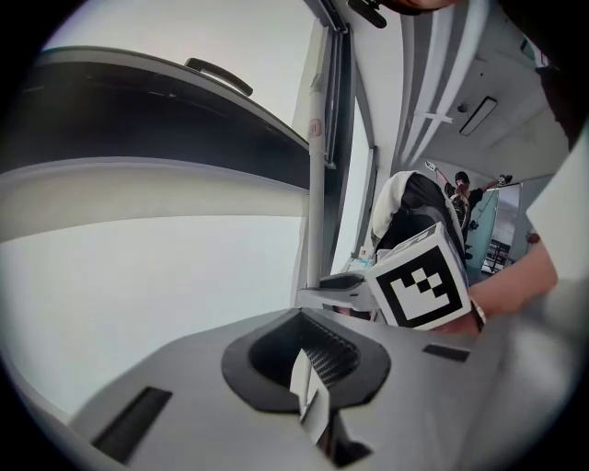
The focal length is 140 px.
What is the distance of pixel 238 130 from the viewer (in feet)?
0.485

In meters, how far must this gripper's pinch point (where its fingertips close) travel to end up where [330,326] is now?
0.037

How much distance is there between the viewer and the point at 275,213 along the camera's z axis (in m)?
0.346

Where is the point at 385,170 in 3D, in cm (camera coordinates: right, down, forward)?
(175.6, -135.5, 234.6)

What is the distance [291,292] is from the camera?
55.2 centimetres

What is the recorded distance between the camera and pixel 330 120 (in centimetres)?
35.6

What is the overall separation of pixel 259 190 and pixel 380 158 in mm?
2639

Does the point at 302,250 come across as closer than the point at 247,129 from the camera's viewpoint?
No

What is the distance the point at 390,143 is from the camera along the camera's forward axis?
142.8 cm

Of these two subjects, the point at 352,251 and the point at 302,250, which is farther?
the point at 352,251

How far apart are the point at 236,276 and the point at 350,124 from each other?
1.904 ft

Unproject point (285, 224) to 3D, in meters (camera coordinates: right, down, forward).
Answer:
(-0.032, -0.041, 0.395)

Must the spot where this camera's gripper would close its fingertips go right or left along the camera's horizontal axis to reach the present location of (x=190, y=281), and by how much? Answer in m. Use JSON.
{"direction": "left", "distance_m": 0.190}

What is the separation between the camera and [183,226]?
173 millimetres

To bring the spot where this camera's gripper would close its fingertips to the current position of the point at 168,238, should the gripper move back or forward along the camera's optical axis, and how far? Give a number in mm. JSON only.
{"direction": "forward", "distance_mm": 48}

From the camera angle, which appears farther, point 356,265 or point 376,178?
point 376,178

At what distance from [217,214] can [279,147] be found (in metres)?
0.158

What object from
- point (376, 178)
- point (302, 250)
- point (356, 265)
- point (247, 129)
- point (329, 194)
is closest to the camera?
point (247, 129)

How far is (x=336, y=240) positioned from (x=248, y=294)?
346 millimetres

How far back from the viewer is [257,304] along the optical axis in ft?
1.235

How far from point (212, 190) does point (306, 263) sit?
41.5cm

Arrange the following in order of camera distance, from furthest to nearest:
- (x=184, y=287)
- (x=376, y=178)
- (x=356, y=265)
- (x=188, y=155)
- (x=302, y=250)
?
(x=376, y=178)
(x=356, y=265)
(x=302, y=250)
(x=184, y=287)
(x=188, y=155)

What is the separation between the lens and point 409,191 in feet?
1.551

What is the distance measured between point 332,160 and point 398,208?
0.396 meters

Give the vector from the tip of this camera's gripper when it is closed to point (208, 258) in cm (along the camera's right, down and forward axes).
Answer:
(-16.5, -1.9, 11.2)

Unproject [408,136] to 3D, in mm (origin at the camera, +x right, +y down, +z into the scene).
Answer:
(1583, -1455, 1398)

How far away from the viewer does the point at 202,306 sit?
0.225m
